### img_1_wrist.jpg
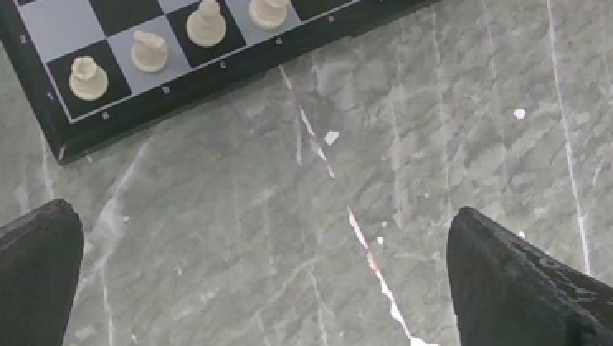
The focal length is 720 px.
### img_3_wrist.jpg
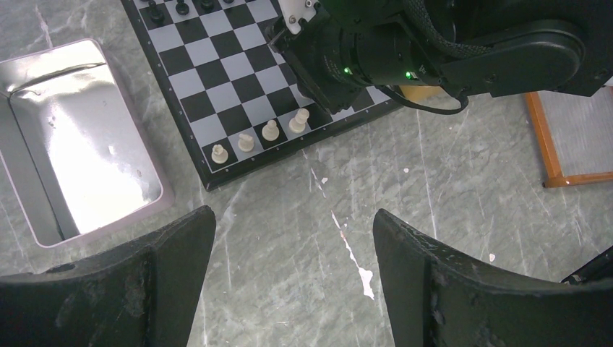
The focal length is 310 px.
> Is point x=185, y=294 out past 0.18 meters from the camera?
No
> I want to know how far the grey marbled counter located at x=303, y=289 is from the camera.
0.35 meters
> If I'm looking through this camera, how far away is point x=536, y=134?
0.45 meters
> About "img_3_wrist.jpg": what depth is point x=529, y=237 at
0.42 meters
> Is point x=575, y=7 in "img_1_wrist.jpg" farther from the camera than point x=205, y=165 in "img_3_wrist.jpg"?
Yes
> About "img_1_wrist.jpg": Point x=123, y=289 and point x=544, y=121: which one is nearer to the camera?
Point x=123, y=289
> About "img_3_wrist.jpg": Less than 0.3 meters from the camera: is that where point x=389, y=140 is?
No
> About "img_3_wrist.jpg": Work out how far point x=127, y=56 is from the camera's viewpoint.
0.38 meters
